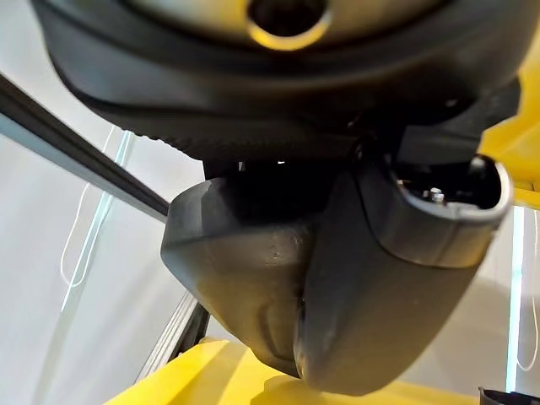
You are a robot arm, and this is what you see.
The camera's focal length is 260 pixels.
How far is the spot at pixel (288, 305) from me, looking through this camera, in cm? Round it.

It's about 10 centimetres away.

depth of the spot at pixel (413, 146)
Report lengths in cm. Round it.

Close to 6 centimetres.

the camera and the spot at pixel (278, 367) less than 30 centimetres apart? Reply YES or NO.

YES

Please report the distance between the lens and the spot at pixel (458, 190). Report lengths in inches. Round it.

Depth: 3 inches.

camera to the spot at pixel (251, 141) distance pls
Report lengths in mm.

It's 63 millimetres away.

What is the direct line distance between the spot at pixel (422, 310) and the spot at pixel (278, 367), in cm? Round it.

Roughly 9 centimetres in a straight line.

